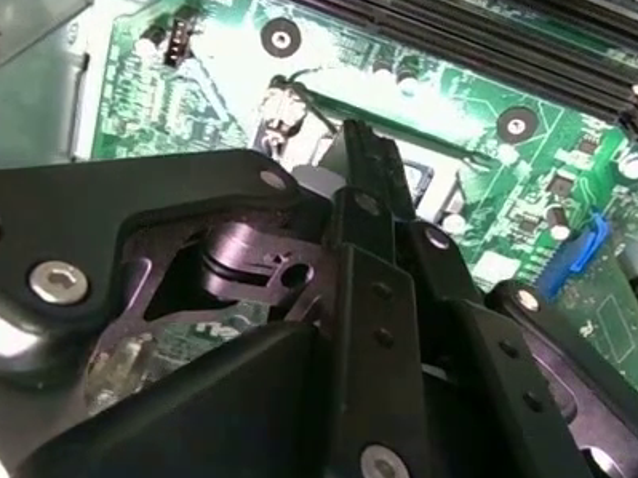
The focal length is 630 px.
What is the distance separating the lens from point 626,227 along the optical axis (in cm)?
20.6

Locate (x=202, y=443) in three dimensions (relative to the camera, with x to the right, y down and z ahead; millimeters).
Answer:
(-12, 21, 66)

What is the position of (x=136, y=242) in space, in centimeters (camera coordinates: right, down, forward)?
(-2.6, 0.0, 8.9)

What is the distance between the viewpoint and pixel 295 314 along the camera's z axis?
0.108m

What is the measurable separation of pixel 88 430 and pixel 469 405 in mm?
52

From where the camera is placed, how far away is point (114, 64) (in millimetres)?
193

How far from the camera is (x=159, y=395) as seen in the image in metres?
0.070

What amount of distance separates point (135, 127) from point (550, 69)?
0.129 metres

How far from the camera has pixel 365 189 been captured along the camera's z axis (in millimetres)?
129

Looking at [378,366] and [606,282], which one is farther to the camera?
[606,282]

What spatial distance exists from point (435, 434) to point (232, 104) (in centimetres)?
13.8

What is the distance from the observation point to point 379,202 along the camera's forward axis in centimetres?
12.7

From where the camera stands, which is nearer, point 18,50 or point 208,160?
point 208,160

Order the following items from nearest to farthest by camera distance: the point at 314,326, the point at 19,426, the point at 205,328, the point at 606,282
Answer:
the point at 19,426 → the point at 314,326 → the point at 606,282 → the point at 205,328

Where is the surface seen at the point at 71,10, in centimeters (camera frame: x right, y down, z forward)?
(-7.3, -6.7, 18.1)

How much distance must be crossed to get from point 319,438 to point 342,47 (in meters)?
0.138

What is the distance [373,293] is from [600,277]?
0.125 m

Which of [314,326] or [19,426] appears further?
[314,326]

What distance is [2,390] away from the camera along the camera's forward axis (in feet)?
0.222

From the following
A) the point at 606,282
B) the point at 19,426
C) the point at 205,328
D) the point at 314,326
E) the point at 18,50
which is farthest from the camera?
the point at 205,328

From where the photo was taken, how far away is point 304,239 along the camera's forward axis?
116 millimetres

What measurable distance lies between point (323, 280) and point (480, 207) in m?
0.121

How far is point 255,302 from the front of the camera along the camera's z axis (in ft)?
0.380
